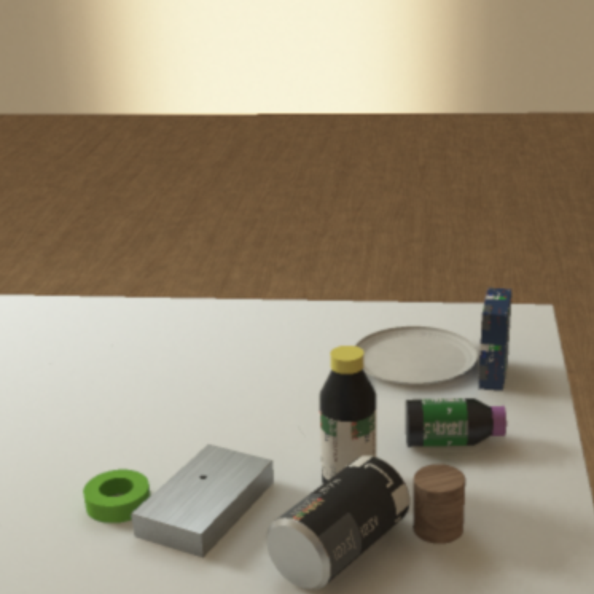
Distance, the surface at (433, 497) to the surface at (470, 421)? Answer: 6.0 inches
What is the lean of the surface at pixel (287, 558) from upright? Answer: 0 degrees
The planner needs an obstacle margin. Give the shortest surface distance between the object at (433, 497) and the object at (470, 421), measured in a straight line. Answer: 3.8 inches
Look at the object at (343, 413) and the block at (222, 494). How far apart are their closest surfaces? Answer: 1.8 inches
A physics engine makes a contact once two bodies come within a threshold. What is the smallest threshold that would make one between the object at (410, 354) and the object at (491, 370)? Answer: 0.3 inches
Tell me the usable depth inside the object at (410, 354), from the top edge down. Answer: 0.3 inches
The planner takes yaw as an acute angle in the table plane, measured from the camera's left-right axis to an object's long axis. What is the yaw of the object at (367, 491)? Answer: 51 degrees
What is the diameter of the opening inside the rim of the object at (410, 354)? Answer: 5.6 inches
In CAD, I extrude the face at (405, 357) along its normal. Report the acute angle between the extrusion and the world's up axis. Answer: 0 degrees
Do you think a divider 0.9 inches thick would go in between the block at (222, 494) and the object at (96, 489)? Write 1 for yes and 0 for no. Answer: 0
